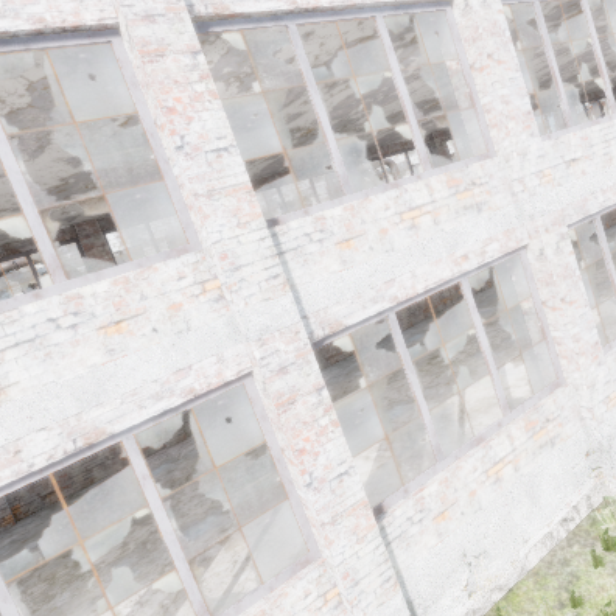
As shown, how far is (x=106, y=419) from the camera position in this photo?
4.44 metres

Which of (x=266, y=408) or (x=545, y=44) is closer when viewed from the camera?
(x=266, y=408)

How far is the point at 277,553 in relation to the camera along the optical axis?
23.2ft

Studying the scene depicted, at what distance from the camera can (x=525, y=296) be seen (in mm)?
7422

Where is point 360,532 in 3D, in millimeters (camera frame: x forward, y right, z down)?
(5247, 565, 2396)

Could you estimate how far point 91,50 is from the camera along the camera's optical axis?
5.63 m

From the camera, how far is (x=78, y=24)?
180 inches

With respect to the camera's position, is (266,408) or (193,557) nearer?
(266,408)

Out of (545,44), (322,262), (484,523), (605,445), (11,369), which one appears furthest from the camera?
(545,44)

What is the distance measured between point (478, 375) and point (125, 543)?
7.90 metres

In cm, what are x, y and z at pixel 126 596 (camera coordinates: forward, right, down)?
(745, -266, 427)

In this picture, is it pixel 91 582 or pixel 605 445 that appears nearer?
pixel 605 445

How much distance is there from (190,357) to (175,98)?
2414 millimetres

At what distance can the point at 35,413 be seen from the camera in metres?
4.22

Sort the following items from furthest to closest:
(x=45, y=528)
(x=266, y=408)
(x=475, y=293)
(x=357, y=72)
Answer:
(x=475, y=293)
(x=45, y=528)
(x=357, y=72)
(x=266, y=408)

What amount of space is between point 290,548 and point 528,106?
7099mm

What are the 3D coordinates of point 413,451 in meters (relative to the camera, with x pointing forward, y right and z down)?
(8.55, 1.84, 2.51)

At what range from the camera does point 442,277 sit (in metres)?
6.25

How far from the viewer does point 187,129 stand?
4.74m

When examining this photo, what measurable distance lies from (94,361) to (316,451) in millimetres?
2292

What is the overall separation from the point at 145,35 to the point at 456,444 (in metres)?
7.19

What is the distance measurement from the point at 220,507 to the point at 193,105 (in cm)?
719

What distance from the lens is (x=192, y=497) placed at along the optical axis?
10.3m
